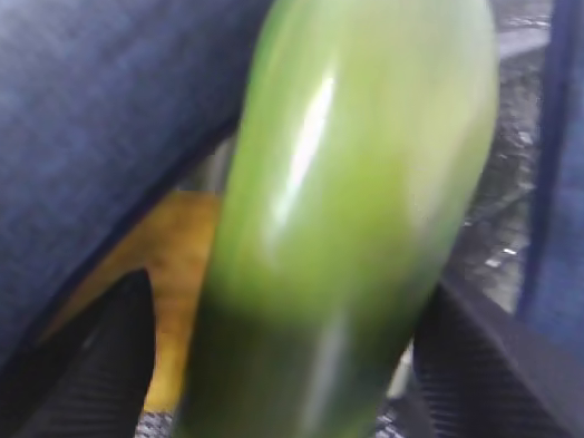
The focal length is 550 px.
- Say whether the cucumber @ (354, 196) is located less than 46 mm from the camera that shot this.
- no
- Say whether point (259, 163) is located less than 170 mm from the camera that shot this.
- yes
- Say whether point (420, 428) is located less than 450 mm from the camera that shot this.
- yes
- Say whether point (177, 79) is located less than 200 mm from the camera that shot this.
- yes
